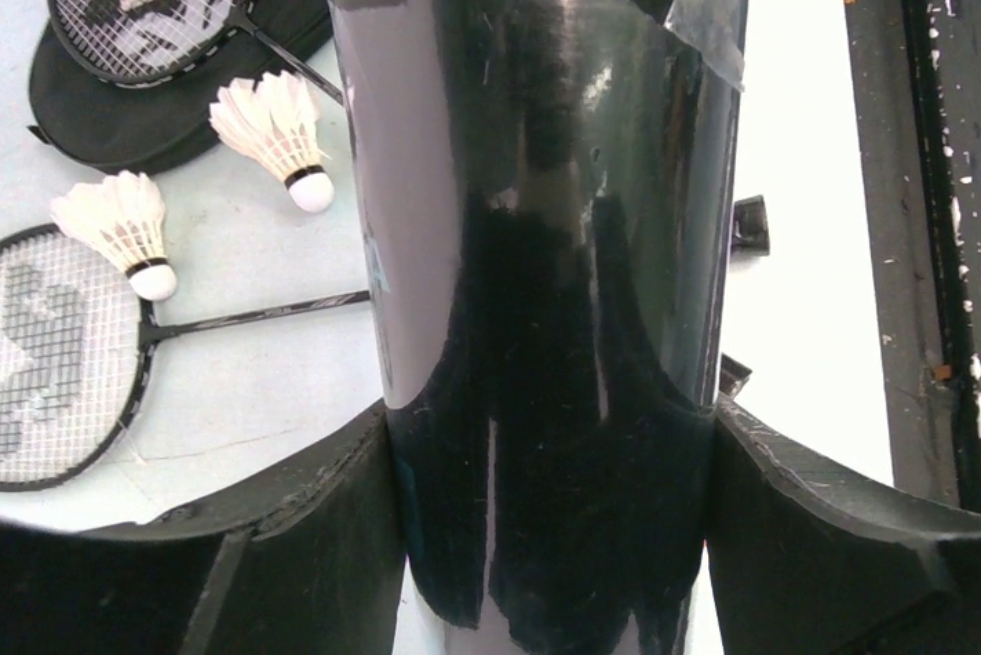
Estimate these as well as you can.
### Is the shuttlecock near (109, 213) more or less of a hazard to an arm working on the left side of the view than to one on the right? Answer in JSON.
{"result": "more"}

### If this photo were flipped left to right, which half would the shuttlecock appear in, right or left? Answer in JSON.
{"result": "right"}

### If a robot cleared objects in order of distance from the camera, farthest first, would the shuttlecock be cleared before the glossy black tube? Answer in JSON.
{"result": "yes"}

